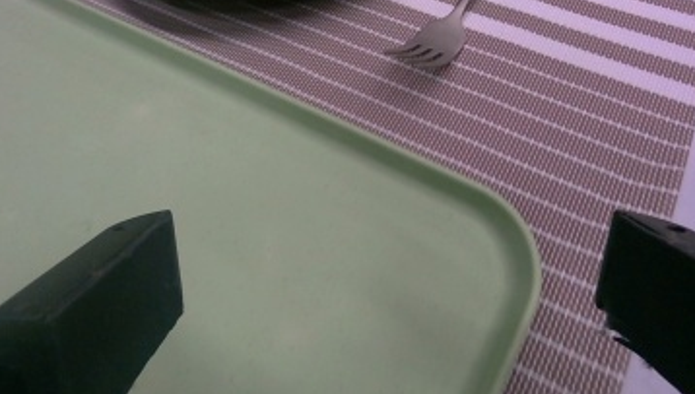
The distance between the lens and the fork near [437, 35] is 8 inches.
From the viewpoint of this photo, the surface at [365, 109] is 8 inches away.
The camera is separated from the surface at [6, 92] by 8 inches.
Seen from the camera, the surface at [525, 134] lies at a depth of 7 inches.
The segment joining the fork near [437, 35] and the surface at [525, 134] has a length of 3 inches.
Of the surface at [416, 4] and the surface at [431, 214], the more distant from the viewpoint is the surface at [416, 4].
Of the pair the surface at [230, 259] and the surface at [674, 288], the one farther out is the surface at [230, 259].
